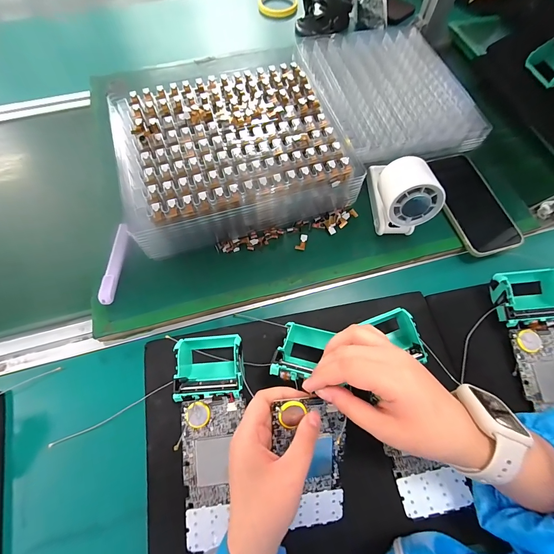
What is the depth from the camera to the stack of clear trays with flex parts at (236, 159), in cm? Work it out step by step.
Edge pixels: (125, 224), (362, 165)
Actual size across the view: about 33.4 cm
Size in the image = sqrt((362 - 125)^2 + (224 - 165)^2) = 244 px
Focal length: about 290 px
Depth = focal length * actual size / size in the image = 290 * 33.4 / 244 = 39.7 cm
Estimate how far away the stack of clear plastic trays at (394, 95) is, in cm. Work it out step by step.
Edge pixels: (298, 40), (491, 129)
Actual size across the view: about 35.8 cm
Size in the image = sqrt((491 - 298)^2 + (129 - 40)^2) = 213 px
Depth = focal length * actual size / size in the image = 290 * 35.8 / 213 = 48.7 cm
